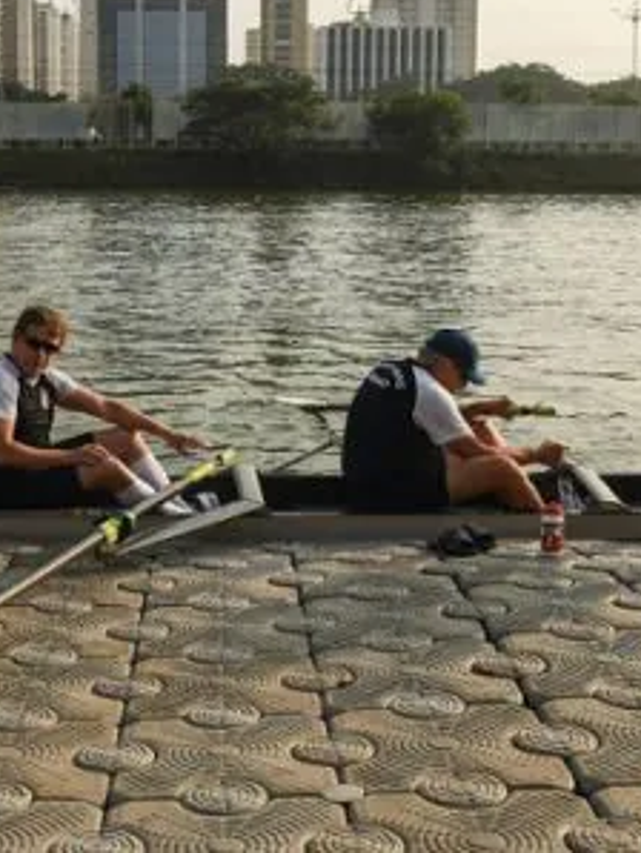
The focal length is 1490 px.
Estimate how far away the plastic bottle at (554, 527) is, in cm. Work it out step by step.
Opposite edges: (554, 500), (554, 555)
Real size ≈ 29.1 cm
Size in pixels = 555 - 500 = 55 px
Depth = focal length * real size / size in pixels = 1490 * 29.1 / 55 = 788.3 cm
